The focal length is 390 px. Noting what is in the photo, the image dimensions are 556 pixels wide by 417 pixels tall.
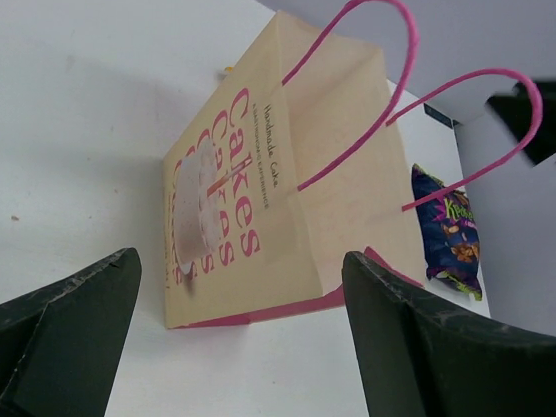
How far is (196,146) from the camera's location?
14.92 inches

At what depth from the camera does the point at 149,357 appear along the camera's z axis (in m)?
0.40

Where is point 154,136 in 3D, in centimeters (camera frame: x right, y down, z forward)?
(-15.8, -9.2, 49.2)

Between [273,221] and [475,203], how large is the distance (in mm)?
841

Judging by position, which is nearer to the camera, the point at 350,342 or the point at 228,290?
the point at 228,290

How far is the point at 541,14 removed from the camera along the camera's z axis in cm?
75.0

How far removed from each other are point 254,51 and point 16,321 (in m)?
0.27

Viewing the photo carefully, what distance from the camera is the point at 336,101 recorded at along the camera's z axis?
37.2cm

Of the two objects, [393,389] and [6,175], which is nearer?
[393,389]

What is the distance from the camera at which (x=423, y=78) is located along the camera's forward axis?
35.35 inches

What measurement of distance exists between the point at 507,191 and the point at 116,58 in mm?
845

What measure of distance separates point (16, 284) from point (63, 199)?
0.320ft

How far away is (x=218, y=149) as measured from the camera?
12.98 inches

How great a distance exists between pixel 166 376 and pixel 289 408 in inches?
6.55

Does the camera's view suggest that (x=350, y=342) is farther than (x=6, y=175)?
Yes

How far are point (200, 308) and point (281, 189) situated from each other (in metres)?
0.16

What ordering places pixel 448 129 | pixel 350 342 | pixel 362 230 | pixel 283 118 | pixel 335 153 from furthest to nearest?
pixel 448 129 → pixel 350 342 → pixel 335 153 → pixel 362 230 → pixel 283 118

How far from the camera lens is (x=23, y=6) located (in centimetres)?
44.3

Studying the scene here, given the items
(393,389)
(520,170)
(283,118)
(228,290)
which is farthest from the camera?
(520,170)

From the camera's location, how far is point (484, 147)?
3.233ft

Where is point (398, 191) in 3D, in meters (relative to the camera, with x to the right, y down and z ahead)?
(0.094, -0.013, 0.313)

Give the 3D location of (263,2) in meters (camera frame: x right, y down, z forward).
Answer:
(-0.027, -0.379, 0.724)

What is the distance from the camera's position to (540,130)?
0.37m
